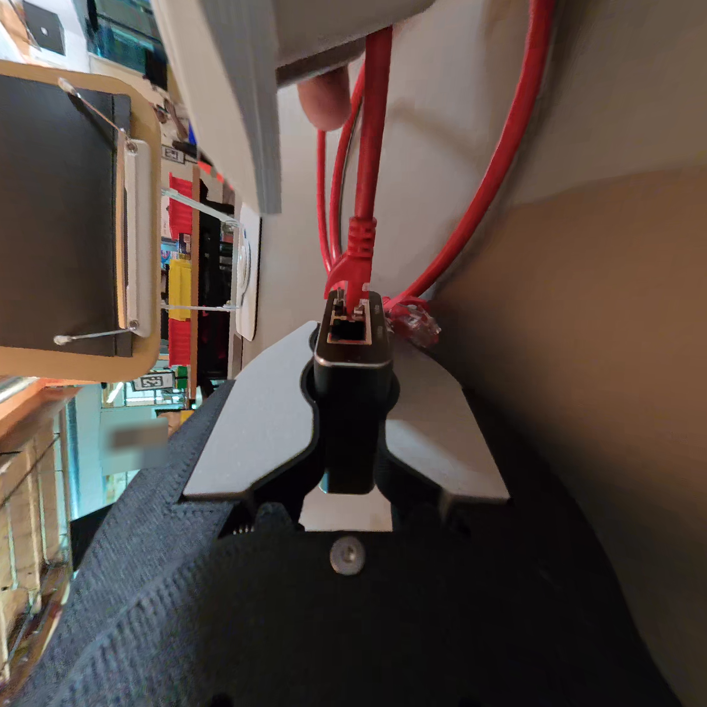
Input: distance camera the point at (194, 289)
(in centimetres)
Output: 156.3 centimetres
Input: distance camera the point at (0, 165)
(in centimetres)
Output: 31.9 centimetres
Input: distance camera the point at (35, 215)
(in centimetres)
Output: 32.8 centimetres
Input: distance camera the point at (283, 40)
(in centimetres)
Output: 5.6 centimetres
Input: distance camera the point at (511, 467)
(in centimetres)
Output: 6.9 centimetres
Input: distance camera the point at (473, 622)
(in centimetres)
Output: 4.3 centimetres
